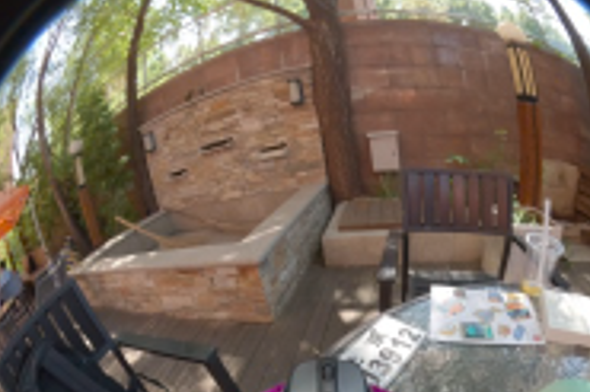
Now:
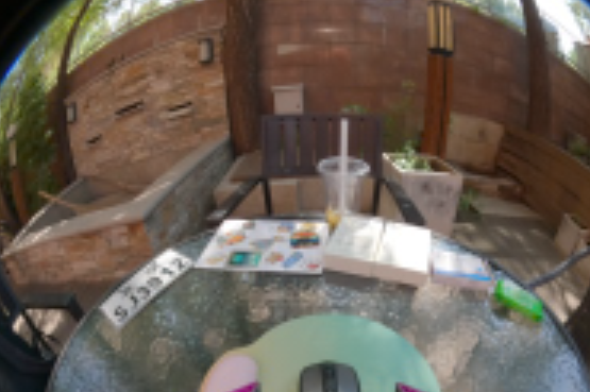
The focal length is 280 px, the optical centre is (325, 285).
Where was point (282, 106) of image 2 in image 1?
[378, 153]
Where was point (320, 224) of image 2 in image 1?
[520, 294]
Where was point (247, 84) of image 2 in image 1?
[342, 129]
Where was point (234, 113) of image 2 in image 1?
[331, 158]
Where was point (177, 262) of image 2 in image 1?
[405, 333]
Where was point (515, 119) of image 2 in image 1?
[586, 159]
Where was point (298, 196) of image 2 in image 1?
hidden
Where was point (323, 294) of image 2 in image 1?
[554, 363]
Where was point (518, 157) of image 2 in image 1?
out of view
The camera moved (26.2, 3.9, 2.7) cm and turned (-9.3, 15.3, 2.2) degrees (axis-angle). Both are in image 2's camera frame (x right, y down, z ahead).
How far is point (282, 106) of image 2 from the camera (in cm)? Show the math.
Match in image 1: (378, 153)
Lens distortion: too large to triangulate
Depth by eye ≈ 253.0 cm
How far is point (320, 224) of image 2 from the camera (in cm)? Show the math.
Match in image 1: (520, 294)
Lens distortion: too large to triangulate
Depth by eye ≈ 51.1 cm
